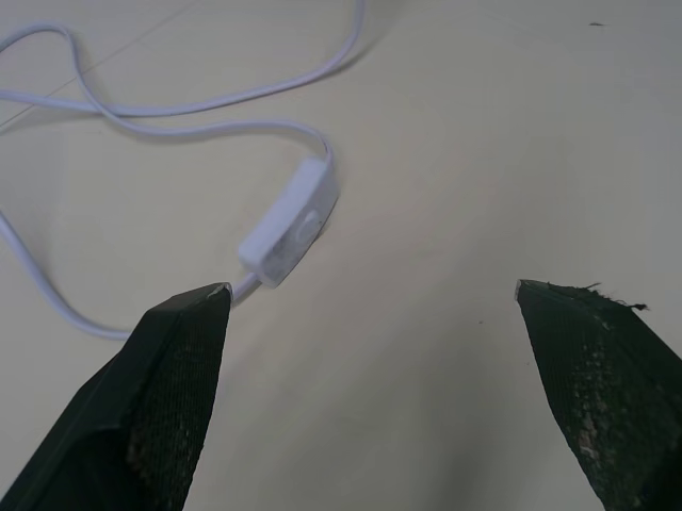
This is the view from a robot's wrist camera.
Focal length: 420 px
> Quick one: depth of the surface at x=306, y=69? Reply in plain English.
24.3 cm from the camera.
> Of the two, the surface at x=187, y=484 and the surface at x=315, y=241, which one is farther back? Reply in plain English.
The surface at x=315, y=241, by depth.
> does the surface at x=343, y=45 sit further than 50 cm away from the lens
(yes/no)
no
> Camera-to-surface at x=348, y=267 range? Reply in plain English.
It's about 18.6 cm away.
> Who's farther from the camera here, the surface at x=289, y=279 or the surface at x=374, y=348? Reply in plain English.
Farther: the surface at x=289, y=279
